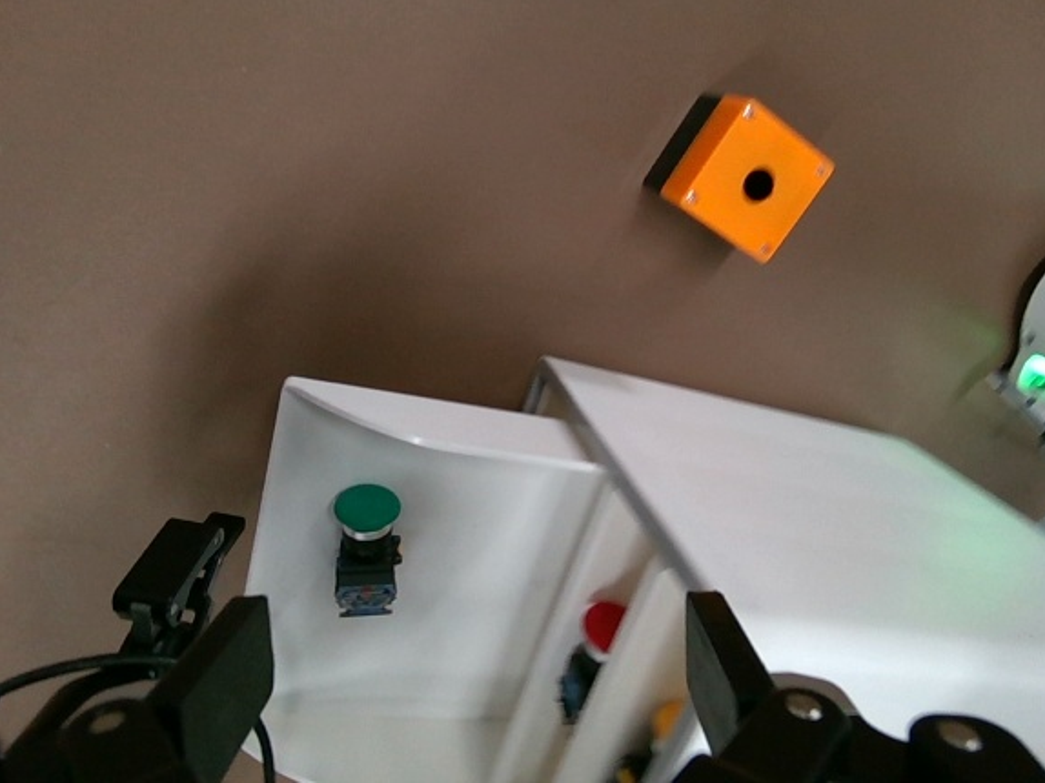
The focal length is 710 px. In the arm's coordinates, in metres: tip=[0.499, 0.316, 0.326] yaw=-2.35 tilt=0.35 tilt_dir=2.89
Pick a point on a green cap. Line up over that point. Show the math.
Green cap: at (368, 508)
Where the gripper would land: (409, 238)
Error right in the picture: about -0.040 m
Error up in the picture: about -0.136 m
Picture right, in the arm's axes = (cos(yaw), sin(yaw)) = (cos(-2.35), sin(-2.35)) = (-0.703, -0.711)
Picture up, in the arm's axes = (-sin(yaw), cos(yaw)) = (0.711, -0.703)
Move = error right * picture right + error up * picture up = -0.040 * (-0.703, -0.711) + (-0.136) * (0.711, -0.703) = (-0.069, 0.124) m
Target = tip + move = (0.499, 0.316) + (-0.069, 0.124) = (0.430, 0.440) m
Length of the move = sqrt((-0.069)^2 + 0.124^2) = 0.142 m
Lined up to begin with (within 0.02 m)? 0.142 >= 0.02, so no
